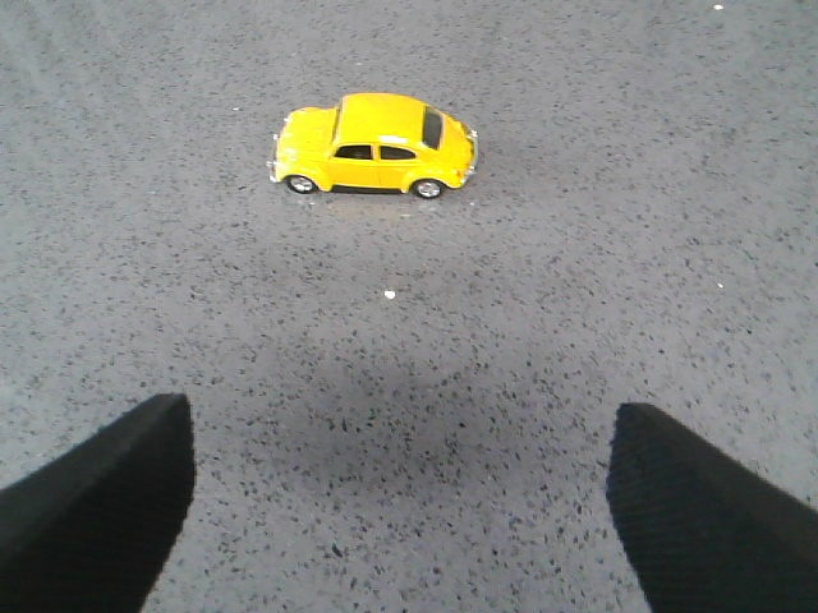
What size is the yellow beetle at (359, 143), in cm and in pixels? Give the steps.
True span ≈ 11.0 cm
Opposite edges: (273, 140), (476, 148)
Span in pixels = √((476 − 273)² + (148 − 140)²) = 203 px
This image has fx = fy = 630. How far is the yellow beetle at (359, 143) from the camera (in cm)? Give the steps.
Distance from the camera = focal length × true span ÷ span in pixels = 630 × 11.0 ÷ 203 = 34.1 cm
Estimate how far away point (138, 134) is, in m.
0.378
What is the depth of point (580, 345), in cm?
28.8
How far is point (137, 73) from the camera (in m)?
0.406
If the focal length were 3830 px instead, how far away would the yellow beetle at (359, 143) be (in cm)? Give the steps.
Distance from the camera = focal length × true span ÷ span in pixels = 3830 × 11.0 ÷ 203 = 207.5 cm
